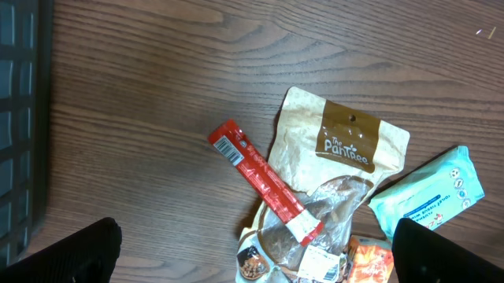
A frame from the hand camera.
From the wrist camera's view, on which side of the gripper, left or right, could another object sit while sharing the teal pack's side?
Answer: right
Which way, right or left, should you tell someone standing in front of the camera and facing it to turn so the teal pack is straight ahead?
Answer: left
Was the camera aimed too far left to have the snack pouch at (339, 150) centred?
Answer: yes
With columns numbered from the left edge, is the column shift that would bring the snack pouch to the centre positive or negative?
Answer: negative
